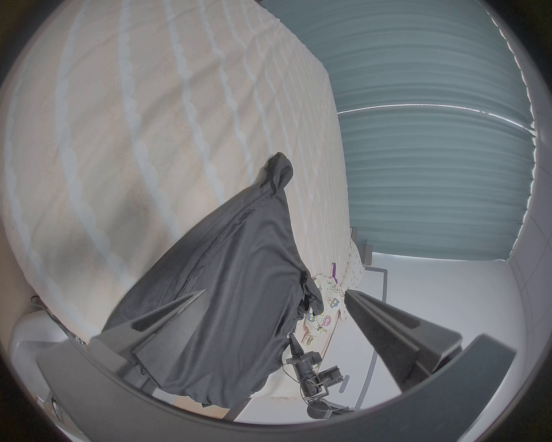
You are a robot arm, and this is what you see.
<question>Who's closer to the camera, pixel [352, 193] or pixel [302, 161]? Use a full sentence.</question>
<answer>Comparing how far pixel [352, 193] and pixel [302, 161] are from the camera, the nearer is pixel [302, 161].</answer>
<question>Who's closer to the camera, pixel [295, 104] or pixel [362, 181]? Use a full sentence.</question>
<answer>Comparing how far pixel [295, 104] and pixel [362, 181] are from the camera, the nearer is pixel [295, 104].</answer>
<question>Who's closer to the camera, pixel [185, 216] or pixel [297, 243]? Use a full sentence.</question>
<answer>Comparing how far pixel [185, 216] and pixel [297, 243] are from the camera, the nearer is pixel [185, 216].</answer>
